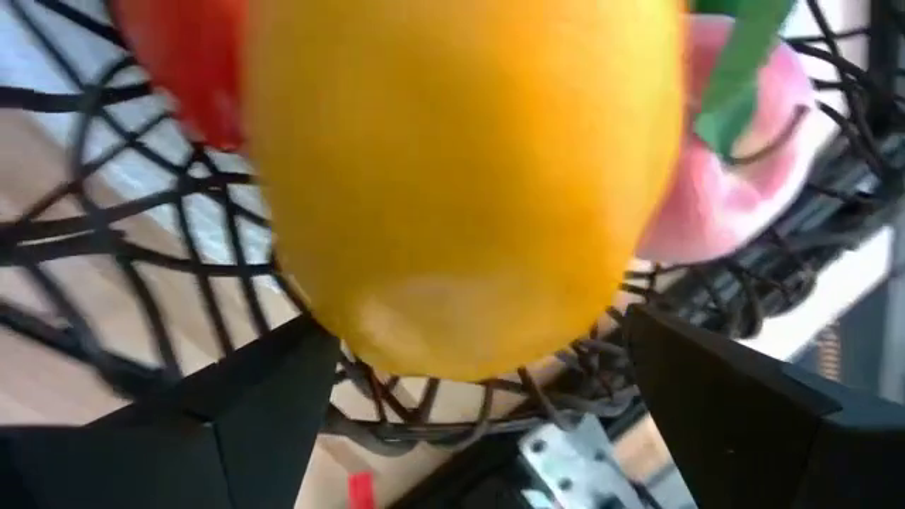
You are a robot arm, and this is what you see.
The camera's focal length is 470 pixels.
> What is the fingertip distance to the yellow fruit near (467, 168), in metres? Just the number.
0.054
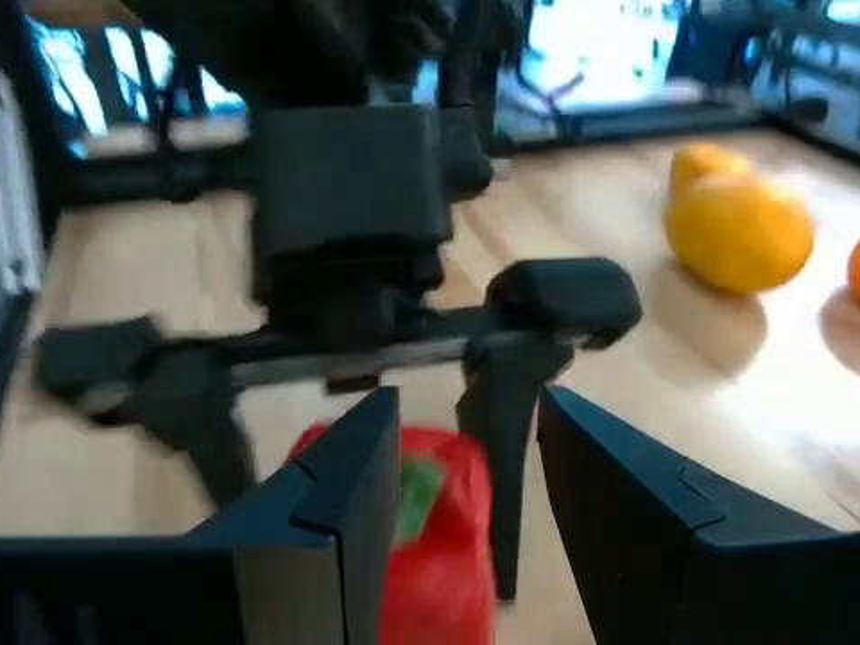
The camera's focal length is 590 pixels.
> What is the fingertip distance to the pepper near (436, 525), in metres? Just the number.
0.046
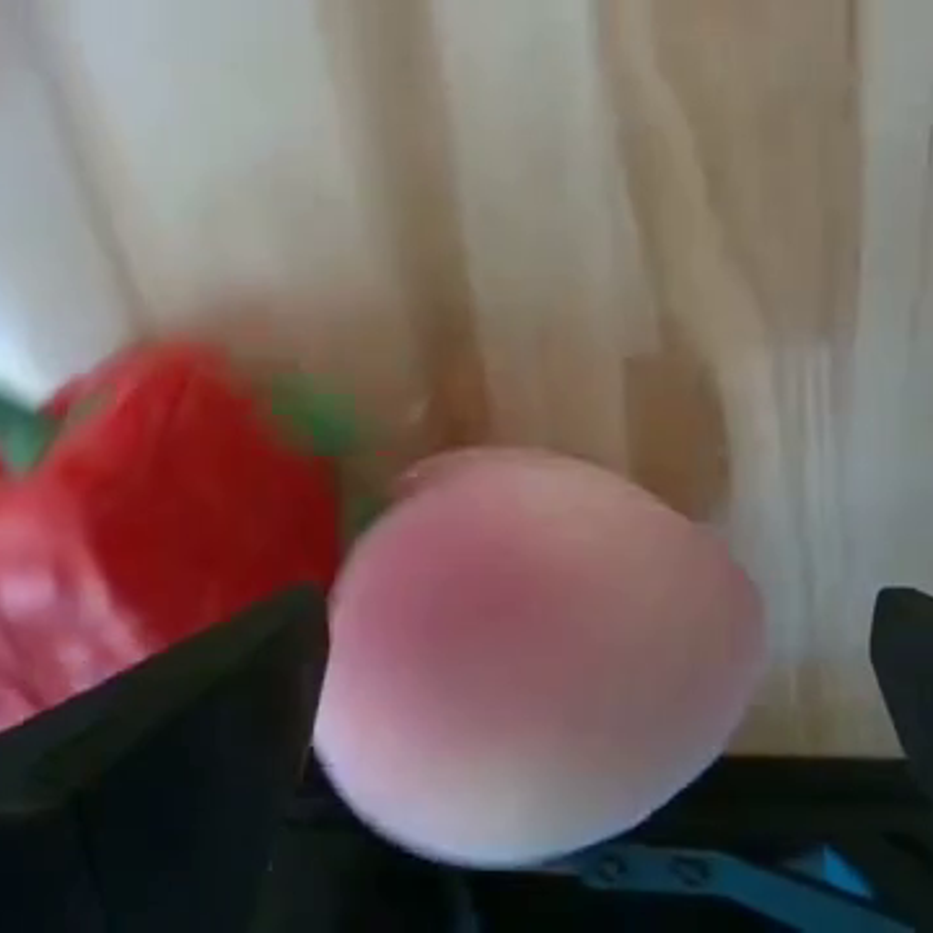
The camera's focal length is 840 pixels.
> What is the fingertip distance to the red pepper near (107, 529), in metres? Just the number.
0.115
